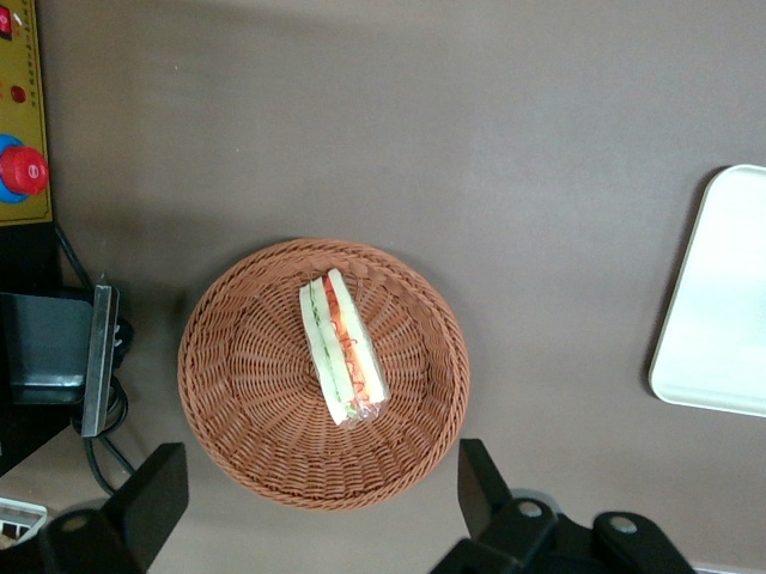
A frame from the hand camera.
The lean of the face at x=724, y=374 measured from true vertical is 90 degrees.
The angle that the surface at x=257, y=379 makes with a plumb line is 85 degrees.
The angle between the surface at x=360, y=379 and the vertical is 51 degrees.
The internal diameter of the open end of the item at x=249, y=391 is 0.27 m.
